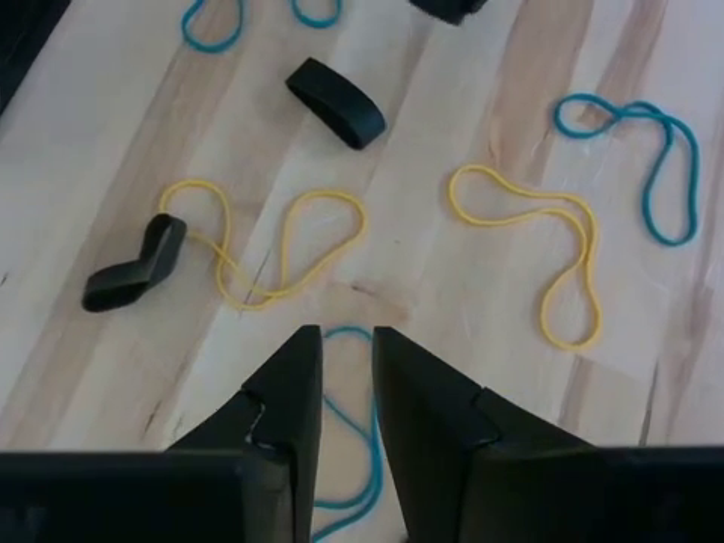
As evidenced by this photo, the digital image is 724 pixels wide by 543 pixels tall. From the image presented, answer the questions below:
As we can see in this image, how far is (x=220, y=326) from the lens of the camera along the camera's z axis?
0.231 m

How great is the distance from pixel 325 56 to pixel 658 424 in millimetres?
262

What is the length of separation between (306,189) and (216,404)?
0.380 feet

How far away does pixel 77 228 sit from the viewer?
8.90 inches

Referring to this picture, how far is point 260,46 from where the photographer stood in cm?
26.5

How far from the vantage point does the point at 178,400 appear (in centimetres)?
22.0

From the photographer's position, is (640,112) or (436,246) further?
(640,112)

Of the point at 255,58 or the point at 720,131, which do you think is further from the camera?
the point at 720,131

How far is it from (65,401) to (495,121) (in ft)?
0.866

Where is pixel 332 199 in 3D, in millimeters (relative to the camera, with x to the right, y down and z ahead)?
(-16, -37, 255)

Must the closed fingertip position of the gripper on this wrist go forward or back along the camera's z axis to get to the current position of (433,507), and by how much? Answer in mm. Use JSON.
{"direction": "back", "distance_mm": 35}

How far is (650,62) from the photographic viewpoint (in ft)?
1.027

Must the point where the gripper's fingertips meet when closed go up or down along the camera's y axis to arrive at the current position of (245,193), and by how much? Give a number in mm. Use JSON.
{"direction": "up", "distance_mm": 58}

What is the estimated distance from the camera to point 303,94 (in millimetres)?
252

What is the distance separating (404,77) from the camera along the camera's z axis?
0.912 feet

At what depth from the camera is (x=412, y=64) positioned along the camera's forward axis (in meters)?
0.281

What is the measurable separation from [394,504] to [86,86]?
259mm

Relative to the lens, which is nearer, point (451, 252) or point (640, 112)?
point (451, 252)

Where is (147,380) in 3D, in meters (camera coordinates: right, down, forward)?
(-0.100, 0.051, 0.219)

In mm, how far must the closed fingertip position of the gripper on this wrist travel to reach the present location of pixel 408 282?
147

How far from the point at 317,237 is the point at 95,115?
0.428 ft

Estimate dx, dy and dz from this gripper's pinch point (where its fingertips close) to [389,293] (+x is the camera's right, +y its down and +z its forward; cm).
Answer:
(1.4, -0.7, 14.2)

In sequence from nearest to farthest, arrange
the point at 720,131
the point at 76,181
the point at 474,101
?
the point at 76,181 → the point at 474,101 → the point at 720,131

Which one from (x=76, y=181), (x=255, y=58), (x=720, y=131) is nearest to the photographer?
(x=76, y=181)

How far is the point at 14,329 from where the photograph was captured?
0.693ft

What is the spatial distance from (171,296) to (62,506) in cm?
20.9

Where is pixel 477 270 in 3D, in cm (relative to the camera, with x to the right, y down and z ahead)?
(5.9, 0.0, 26.3)
